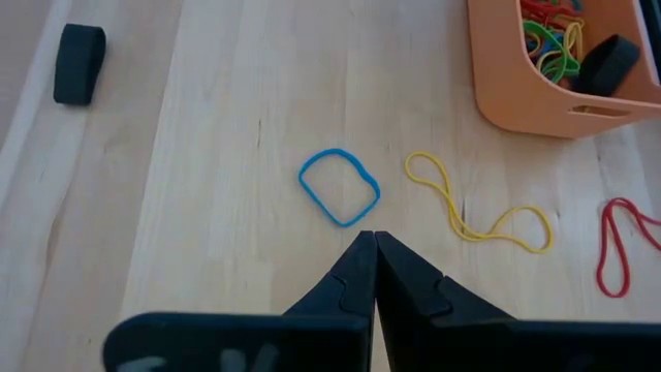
How long does the small black block located at <81, 52> measure from end to end?
A) 6 centimetres B) 4 centimetres
A
